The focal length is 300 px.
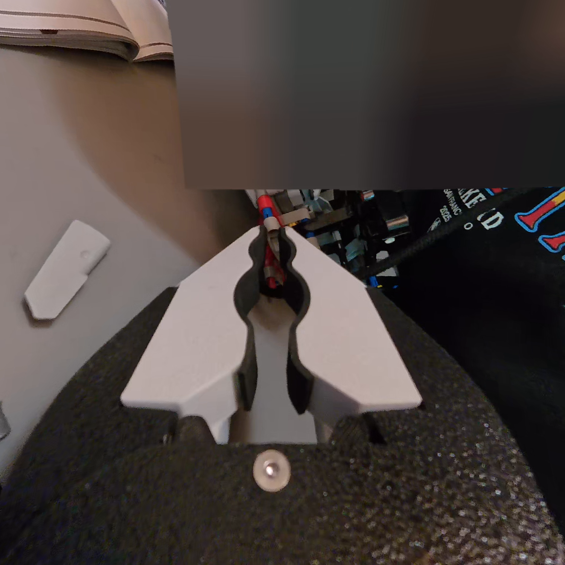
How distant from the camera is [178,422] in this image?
6.3 cm

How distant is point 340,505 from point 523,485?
3.3cm

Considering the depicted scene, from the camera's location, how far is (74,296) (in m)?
0.103

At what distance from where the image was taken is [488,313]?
0.255 meters

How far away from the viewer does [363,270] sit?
7.28 inches

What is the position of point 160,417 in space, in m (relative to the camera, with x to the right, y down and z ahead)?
(-0.025, 0.027, 0.063)

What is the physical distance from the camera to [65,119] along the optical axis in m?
0.120

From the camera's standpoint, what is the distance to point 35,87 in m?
0.113

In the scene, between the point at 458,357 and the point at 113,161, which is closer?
the point at 113,161

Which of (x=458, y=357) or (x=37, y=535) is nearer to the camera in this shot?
(x=37, y=535)

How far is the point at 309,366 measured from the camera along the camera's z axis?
7.3 centimetres

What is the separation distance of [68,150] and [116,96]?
2.13 inches

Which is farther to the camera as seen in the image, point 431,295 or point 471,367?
point 431,295

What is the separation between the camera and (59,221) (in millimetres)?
106

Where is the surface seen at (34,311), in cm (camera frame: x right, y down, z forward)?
(-7.1, 0.8, 8.6)

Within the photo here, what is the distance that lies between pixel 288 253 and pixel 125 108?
12.4cm

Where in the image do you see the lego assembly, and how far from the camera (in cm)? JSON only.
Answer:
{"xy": [274, 245], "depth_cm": 13.4}

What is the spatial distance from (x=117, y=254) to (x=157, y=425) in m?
0.085
